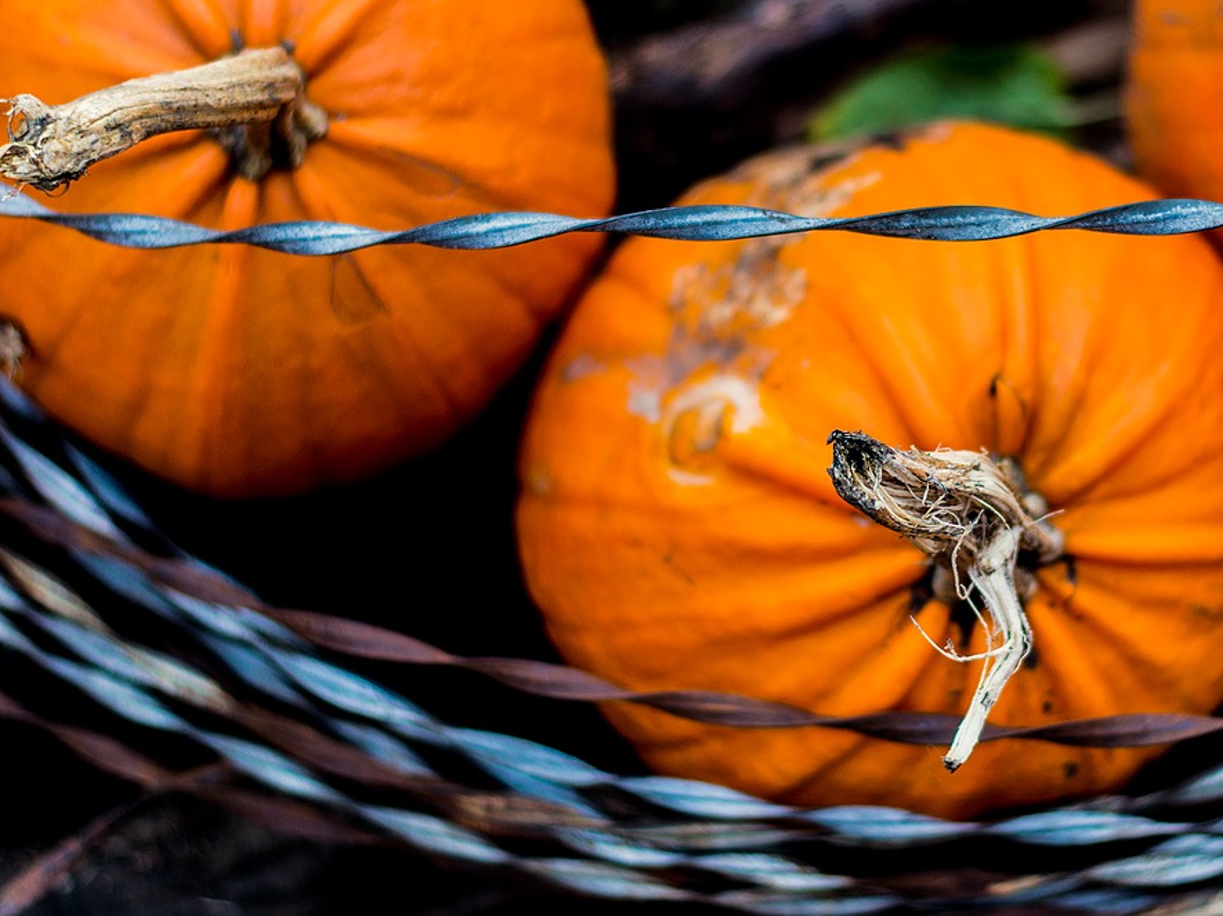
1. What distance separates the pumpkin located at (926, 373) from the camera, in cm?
38.7
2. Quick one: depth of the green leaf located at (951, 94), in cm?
51.8
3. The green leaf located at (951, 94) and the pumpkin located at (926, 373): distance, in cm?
15.3
